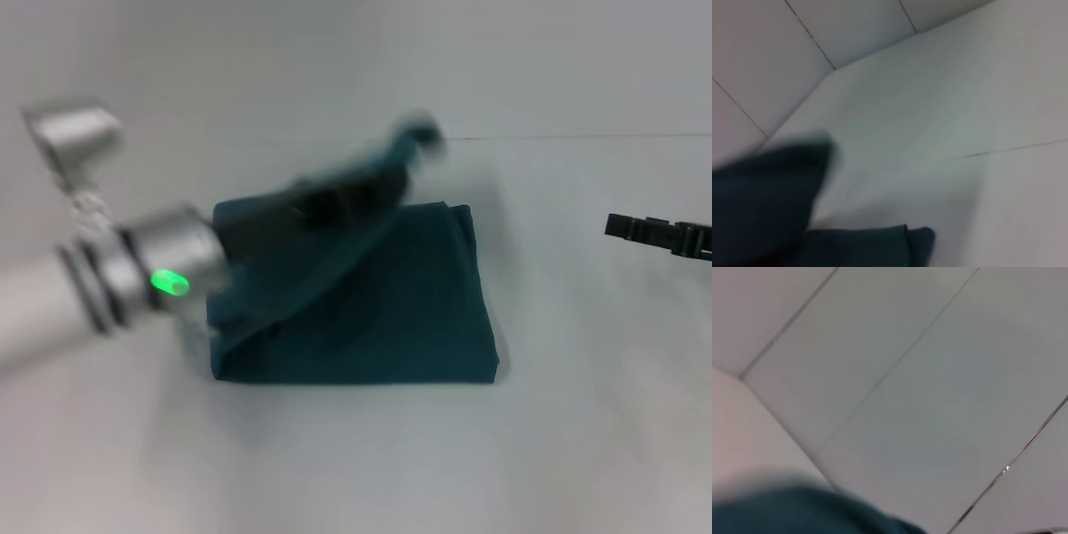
Pick the farther one: the spot at (841, 77) or the spot at (922, 218).
A. the spot at (922, 218)
B. the spot at (841, 77)
Answer: B.
Camera-to-spot at (966, 117) range?
A. 51.2 cm
B. 102.4 cm
Answer: A.
Give me the depth of the spot at (1041, 130).
A. 22.7 cm
B. 12.8 cm
C. 40.3 cm
Answer: C.
Distance of the spot at (805, 31) from the lens?
A. 64.5 cm
B. 118.2 cm
Answer: B.
When you look at this photo, can you tell me which of the two, the spot at (980, 227) or the spot at (723, 136), is positioned farther away from the camera that took it?
A. the spot at (723, 136)
B. the spot at (980, 227)
Answer: A.
Estimate the true distance between the spot at (1041, 130) and the spot at (841, 77).
A. 656.8 cm
B. 326.0 cm
C. 161.8 cm
D. 80.3 cm
Answer: D.
